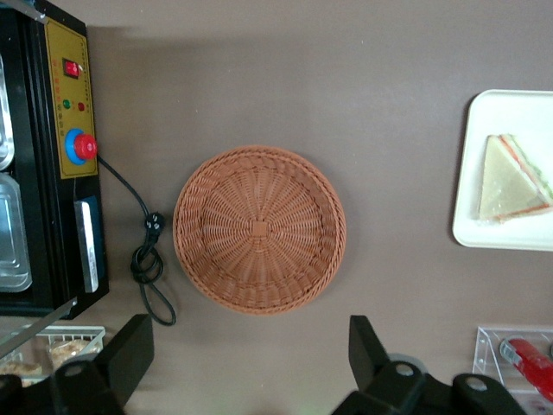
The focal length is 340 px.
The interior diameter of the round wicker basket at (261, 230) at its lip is 273 mm.
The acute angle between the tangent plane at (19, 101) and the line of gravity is 88°.
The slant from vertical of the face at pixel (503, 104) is 89°.
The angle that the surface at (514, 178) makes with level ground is 5°.
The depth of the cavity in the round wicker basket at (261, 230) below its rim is 46 mm.
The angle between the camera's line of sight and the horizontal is 79°.
